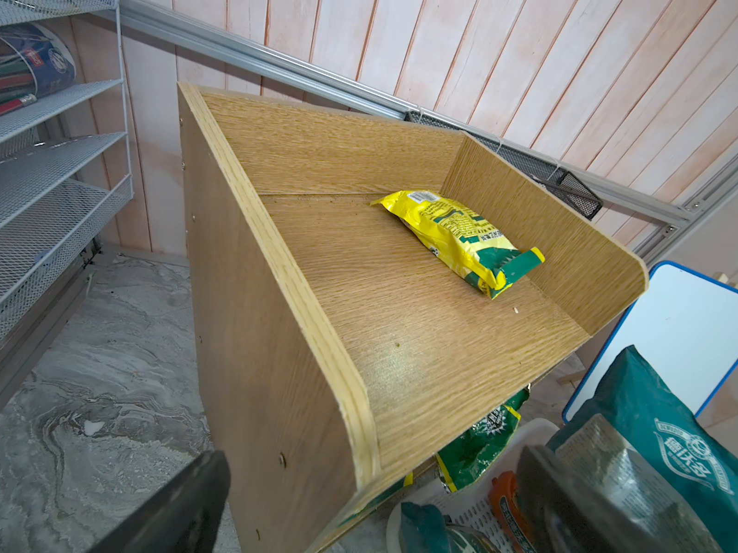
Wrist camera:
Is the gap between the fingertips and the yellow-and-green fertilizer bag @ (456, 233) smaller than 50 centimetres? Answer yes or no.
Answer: Yes
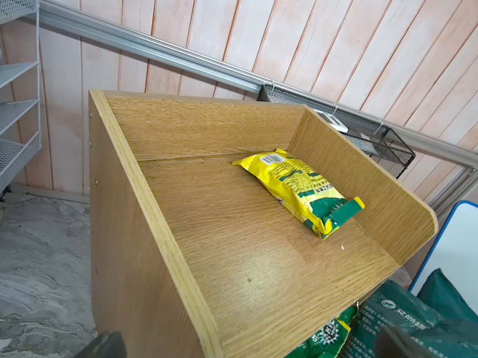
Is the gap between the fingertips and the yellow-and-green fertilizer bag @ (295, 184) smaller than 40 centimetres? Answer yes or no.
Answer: Yes
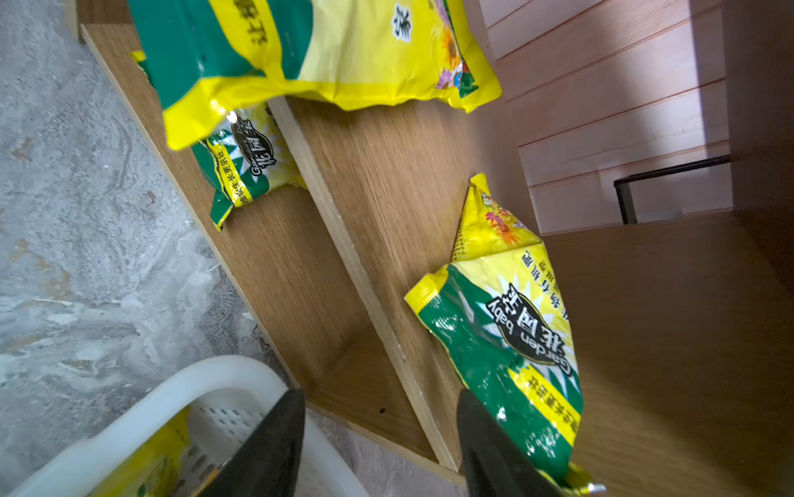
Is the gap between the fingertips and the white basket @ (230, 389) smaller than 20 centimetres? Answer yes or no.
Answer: Yes
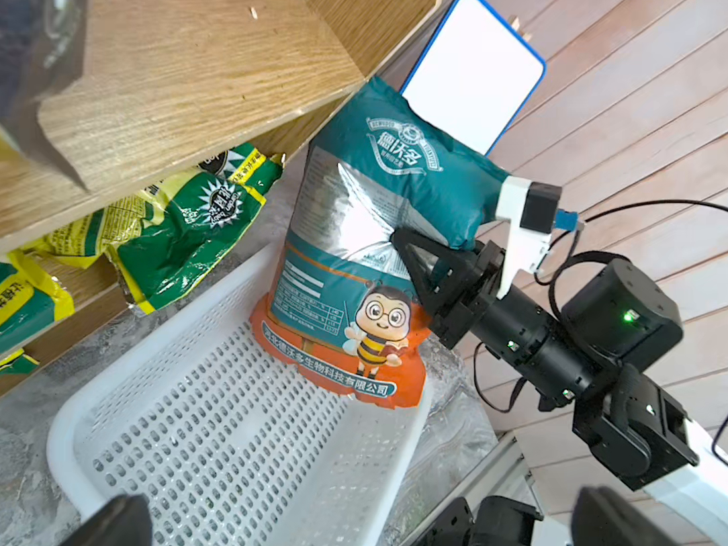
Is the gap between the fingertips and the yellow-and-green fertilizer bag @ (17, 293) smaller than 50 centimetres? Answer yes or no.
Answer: Yes
